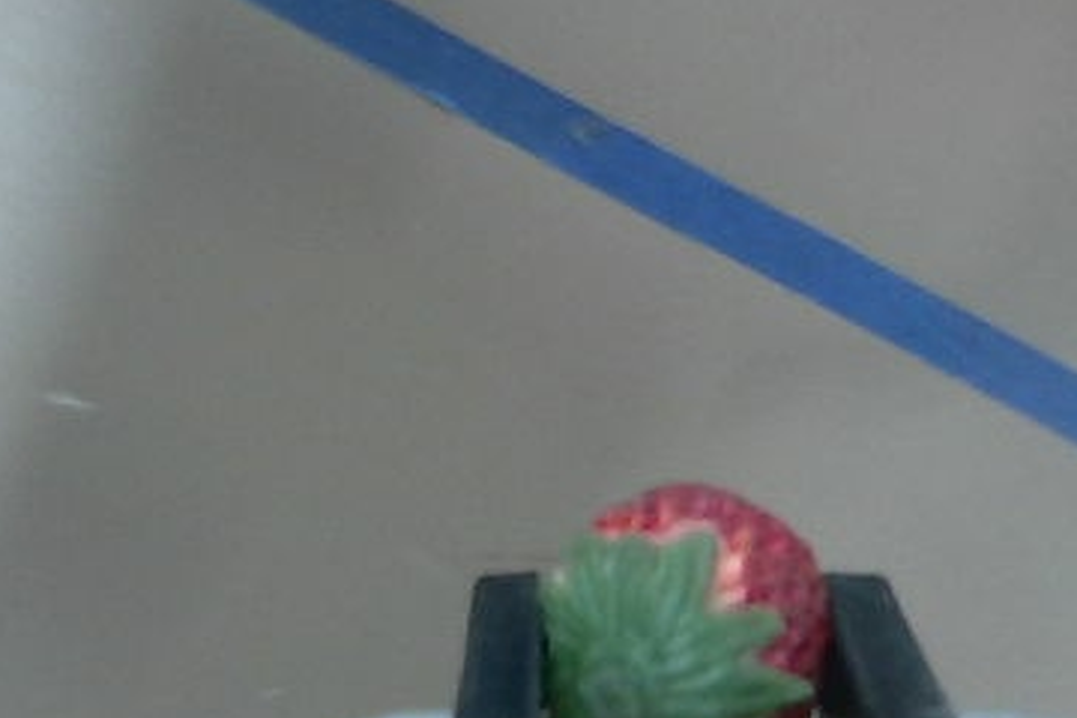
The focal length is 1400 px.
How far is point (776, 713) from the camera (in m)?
0.140
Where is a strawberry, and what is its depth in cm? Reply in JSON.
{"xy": [689, 623], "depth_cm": 13.9}
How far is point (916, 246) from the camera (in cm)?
20.5
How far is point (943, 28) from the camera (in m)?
0.195
